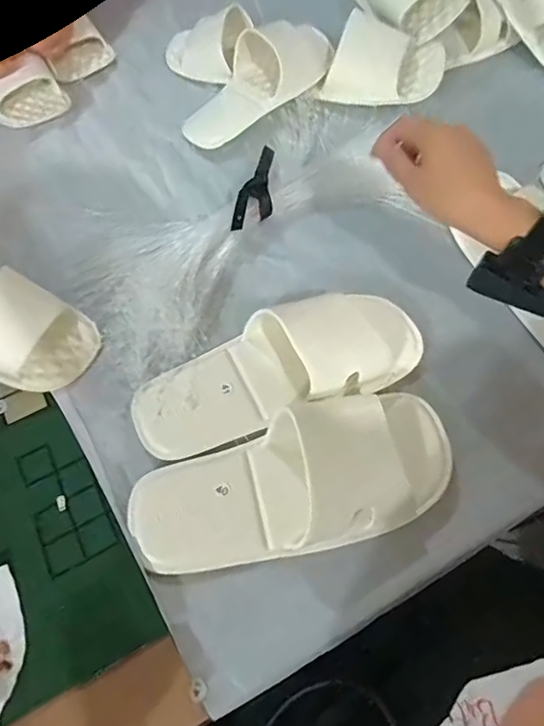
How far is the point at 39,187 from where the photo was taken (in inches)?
24.90

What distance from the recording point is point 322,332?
0.476m

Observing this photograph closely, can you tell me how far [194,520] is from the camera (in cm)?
41.3

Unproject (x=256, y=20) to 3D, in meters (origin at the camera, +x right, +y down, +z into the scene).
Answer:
(-0.026, -0.585, 0.850)

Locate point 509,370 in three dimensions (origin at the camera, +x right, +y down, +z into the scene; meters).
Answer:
(0.239, 0.007, 0.501)

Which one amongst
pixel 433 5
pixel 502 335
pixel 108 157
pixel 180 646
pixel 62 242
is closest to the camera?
pixel 180 646

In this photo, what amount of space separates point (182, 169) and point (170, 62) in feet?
0.720

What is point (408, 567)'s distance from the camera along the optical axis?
0.414 m

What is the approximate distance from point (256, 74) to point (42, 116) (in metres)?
0.299

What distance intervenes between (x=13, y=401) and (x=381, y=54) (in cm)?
61.4

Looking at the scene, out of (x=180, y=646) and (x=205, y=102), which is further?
(x=205, y=102)

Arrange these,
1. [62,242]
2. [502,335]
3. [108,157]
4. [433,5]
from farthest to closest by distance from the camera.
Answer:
[433,5] → [108,157] → [62,242] → [502,335]

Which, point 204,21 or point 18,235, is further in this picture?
point 204,21

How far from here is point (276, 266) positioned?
1.812 feet

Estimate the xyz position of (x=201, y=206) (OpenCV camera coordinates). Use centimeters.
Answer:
(-8.3, -18.6, 59.0)

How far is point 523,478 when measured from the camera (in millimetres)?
434

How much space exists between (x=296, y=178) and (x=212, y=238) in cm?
13.7

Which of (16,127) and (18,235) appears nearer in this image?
(18,235)

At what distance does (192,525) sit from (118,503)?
6.8cm

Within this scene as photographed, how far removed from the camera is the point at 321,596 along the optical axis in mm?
389

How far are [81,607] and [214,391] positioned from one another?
0.676 feet

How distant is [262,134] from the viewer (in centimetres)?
64.1

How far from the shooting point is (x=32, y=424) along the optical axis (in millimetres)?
470
